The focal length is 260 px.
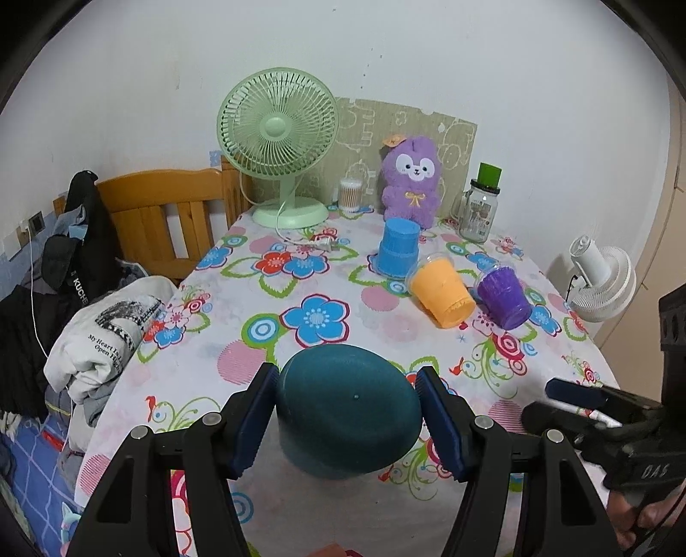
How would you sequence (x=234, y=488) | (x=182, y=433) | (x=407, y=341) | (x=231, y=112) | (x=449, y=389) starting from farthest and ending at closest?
(x=231, y=112) → (x=407, y=341) → (x=449, y=389) → (x=234, y=488) → (x=182, y=433)

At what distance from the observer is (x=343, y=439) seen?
0.089 m

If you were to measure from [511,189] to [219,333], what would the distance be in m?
0.787

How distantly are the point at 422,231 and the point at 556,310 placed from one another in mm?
344

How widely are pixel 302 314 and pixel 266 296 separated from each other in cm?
6.4

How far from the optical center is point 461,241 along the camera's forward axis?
561 mm

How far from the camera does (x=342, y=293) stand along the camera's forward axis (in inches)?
14.44

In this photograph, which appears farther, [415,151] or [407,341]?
[415,151]

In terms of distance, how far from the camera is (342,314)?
0.334m

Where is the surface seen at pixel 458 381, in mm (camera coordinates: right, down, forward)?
(124, 91, 260)

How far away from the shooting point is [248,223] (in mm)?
538

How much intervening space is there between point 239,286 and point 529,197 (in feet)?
2.635

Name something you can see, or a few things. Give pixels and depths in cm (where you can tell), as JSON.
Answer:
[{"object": "purple cup", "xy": [504, 300], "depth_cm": 31.4}, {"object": "purple plush toy", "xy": [410, 180], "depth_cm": 52.9}, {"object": "glass jar", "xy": [479, 206]}, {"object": "floral tablecloth", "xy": [266, 326], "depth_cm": 30.6}, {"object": "orange cup", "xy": [442, 294], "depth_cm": 30.7}, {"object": "wooden chair", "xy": [158, 188], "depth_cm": 56.8}]

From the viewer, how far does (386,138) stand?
1.813 ft

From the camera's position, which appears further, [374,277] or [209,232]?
[209,232]

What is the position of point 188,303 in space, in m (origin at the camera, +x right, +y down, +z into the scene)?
(-0.219, 0.006, 0.322)

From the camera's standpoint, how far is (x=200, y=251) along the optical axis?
28.12 inches

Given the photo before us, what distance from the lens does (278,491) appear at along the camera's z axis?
0.533 feet
